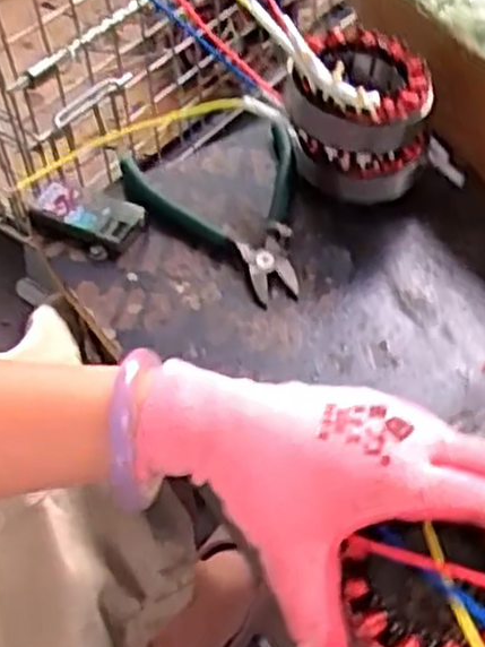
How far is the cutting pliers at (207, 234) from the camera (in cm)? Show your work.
Edges: (266, 119), (266, 307)
True size across the line of sight ≈ 12.0 cm
Size in pixels = 307 - 119 = 188 px
Focal length ≈ 840 px
Depth = focal length × true size / size in pixels = 840 × 12.0 / 188 = 53.6 cm
